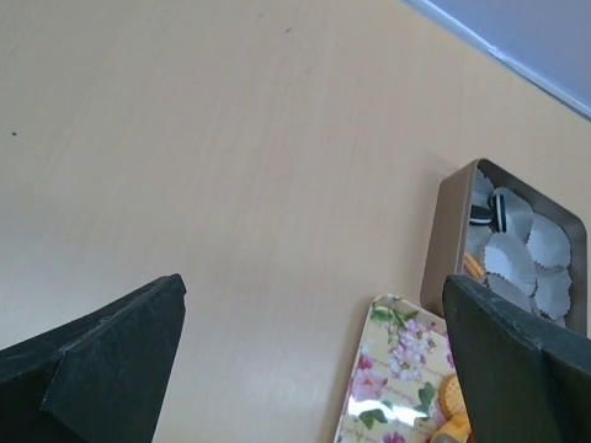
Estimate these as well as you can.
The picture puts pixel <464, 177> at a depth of 20.7 inches.
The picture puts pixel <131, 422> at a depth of 4.4 inches.
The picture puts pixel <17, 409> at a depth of 2.9 inches.
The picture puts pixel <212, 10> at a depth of 20.1 inches.
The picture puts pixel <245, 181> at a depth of 17.8 inches.
